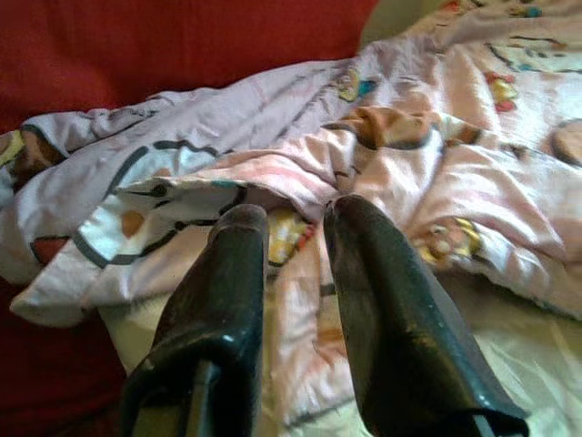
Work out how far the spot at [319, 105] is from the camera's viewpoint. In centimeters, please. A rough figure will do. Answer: About 57 centimeters
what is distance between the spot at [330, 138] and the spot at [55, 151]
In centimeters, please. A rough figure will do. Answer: About 33 centimeters
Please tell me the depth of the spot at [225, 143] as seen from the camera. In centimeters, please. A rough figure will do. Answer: About 47 centimeters
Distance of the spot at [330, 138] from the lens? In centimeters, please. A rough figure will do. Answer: About 42 centimeters
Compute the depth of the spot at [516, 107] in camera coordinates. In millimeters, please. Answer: About 579 millimeters
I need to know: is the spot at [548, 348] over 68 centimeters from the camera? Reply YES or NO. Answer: NO
